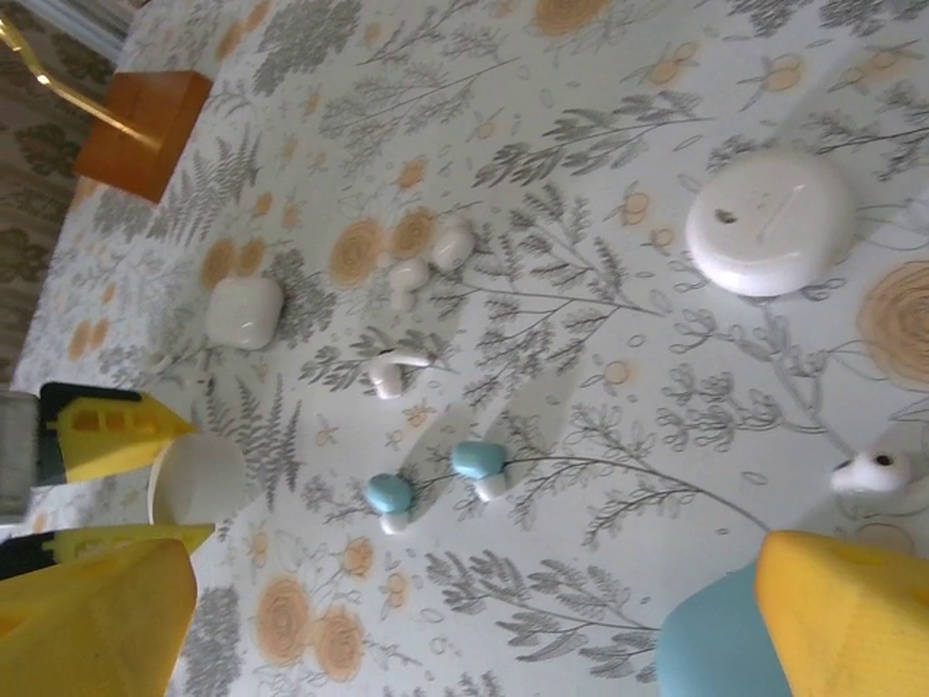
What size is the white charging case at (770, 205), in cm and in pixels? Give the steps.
Physical size ≈ 4.6 cm
Edges: (770, 151), (770, 295)
Size in pixels = 295 − 151 = 144 px
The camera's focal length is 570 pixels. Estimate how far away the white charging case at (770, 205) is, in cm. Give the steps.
Depth = focal length × physical size ÷ size in pixels = 570 × 4.6 ÷ 144 = 18.2 cm
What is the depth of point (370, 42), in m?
0.372
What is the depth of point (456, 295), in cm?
26.9
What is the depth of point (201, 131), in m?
0.490
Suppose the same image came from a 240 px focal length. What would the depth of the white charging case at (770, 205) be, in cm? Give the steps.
Depth = focal length × physical size ÷ size in pixels = 240 × 4.6 ÷ 144 = 7.7 cm
